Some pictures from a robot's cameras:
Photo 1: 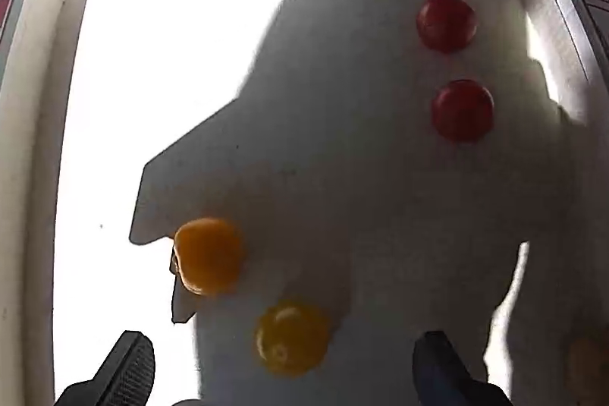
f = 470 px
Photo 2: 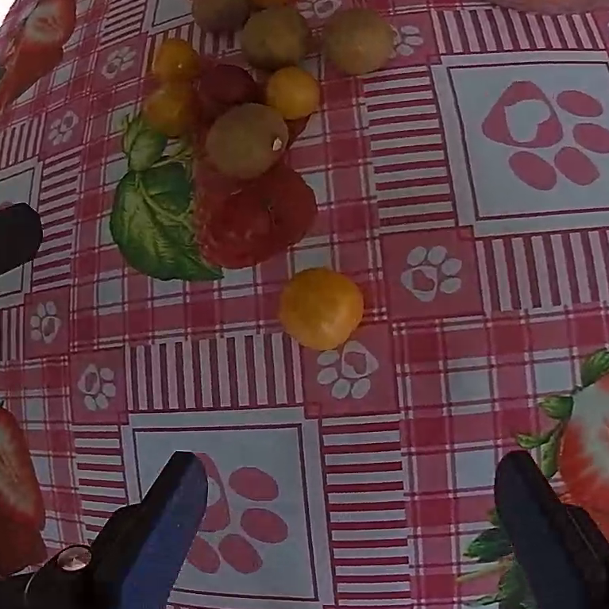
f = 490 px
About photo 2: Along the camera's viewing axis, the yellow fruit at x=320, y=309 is 14 cm out.
